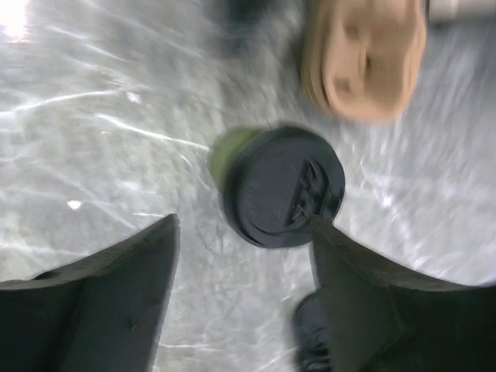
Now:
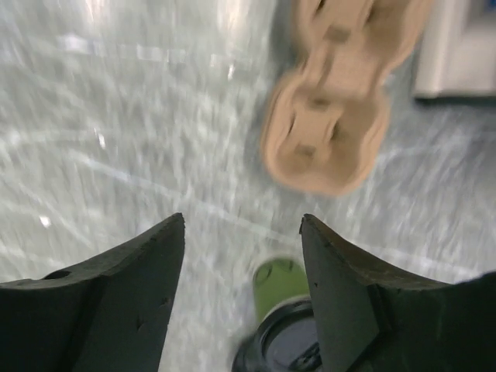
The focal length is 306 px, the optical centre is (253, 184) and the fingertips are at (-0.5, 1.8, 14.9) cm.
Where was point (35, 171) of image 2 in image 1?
[56, 144]
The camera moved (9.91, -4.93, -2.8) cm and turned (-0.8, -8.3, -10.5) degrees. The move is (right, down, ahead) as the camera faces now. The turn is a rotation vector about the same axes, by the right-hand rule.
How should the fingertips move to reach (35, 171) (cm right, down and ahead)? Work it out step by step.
In image 1: (56, 144)
Lens distortion: small
Corrected for the turn = (56, 144) rotated by (0.8, 8.3, 10.5) degrees = (123, 114)
Shift in x = 123 - 35 = 88 px
Pixels from centre = 123 - 253 = -130 px
Depth = (focal length · move right - pixels from centre · move ahead) / shift = (306 · 9.91 - (-130) · (-2.8)) / 88 = (3032.46 - 364) / 88 = 2668.46 / 88 = 30.3 cm
Right of the camera ≈ -22.0 cm
Down from the camera ≈ -1.3 cm
Offset = (right, down, depth) - fingertips = (-22.0, -1.3, 30.3) - (-0.5, 1.8, 14.9) = (-21.5, -3.1, 15.4) cm
Between the fingers? no
